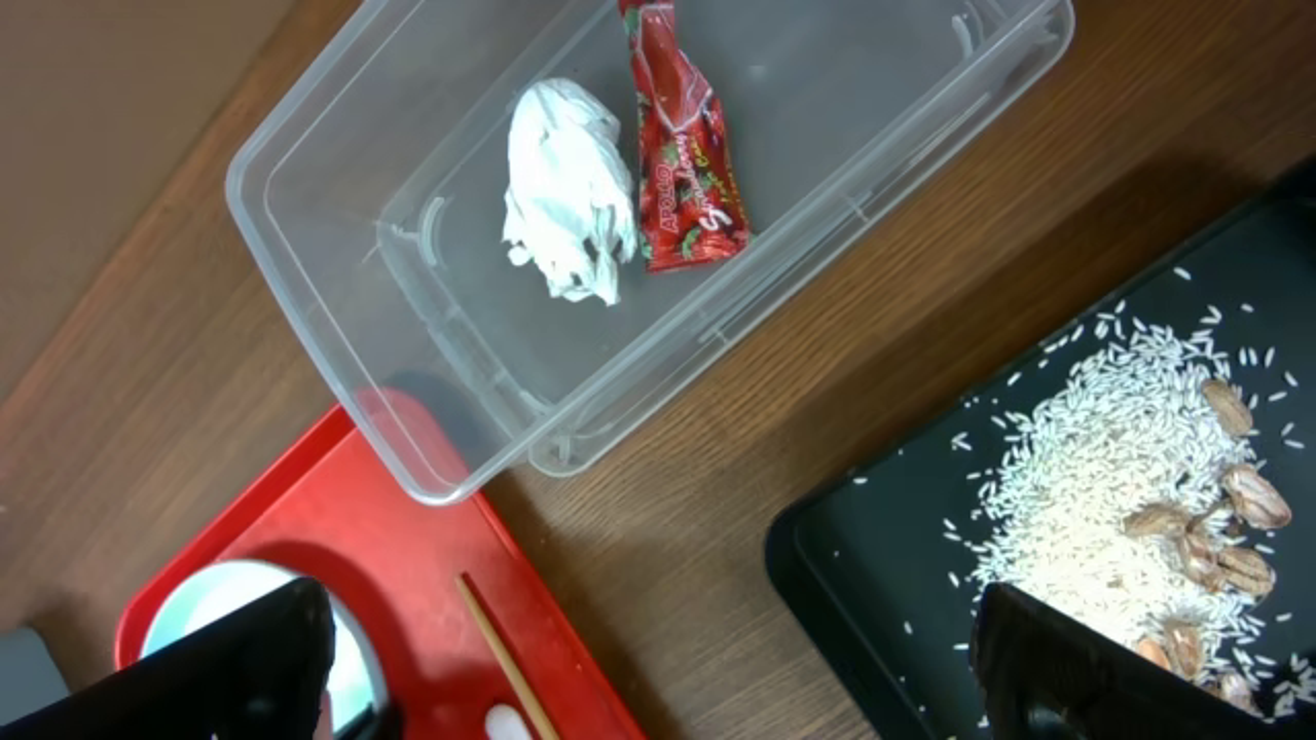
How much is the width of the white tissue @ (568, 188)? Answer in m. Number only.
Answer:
0.060
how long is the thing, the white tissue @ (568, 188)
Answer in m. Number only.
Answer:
0.103
